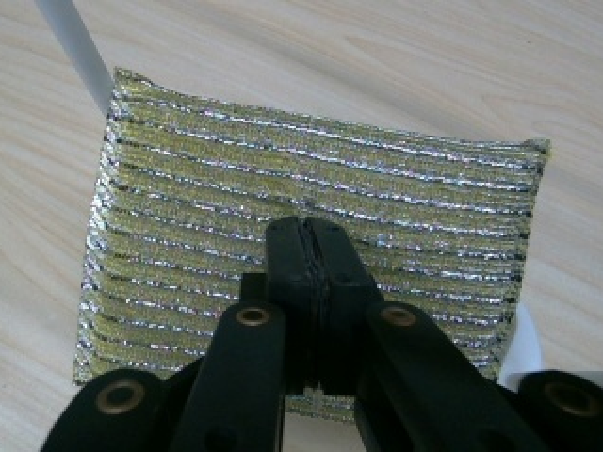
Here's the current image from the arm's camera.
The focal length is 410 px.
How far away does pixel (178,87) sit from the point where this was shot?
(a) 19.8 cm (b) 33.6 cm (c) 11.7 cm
(a)

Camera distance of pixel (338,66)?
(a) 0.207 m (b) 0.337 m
(a)

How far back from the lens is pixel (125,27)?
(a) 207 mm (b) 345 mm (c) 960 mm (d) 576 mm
(a)

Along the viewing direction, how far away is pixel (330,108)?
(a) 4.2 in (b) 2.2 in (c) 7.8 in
(c)

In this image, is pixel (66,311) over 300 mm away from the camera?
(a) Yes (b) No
(b)

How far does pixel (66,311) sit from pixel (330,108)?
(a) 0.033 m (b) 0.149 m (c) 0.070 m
(b)

